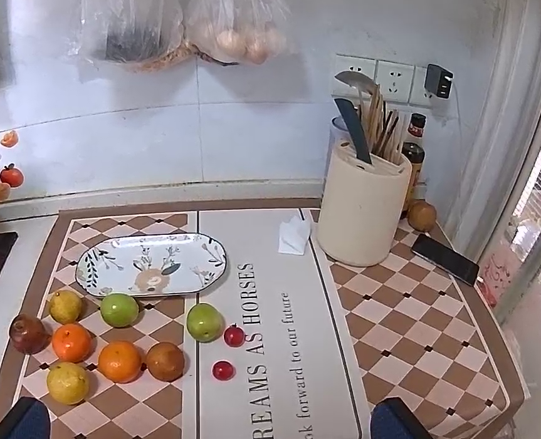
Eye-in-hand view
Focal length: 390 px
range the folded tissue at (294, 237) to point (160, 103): 0.375 m.
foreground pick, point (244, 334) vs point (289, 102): Point (244, 334).
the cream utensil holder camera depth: 0.668 m.
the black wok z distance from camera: Not visible.
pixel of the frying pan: Not in the image.
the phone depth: 0.765 m.
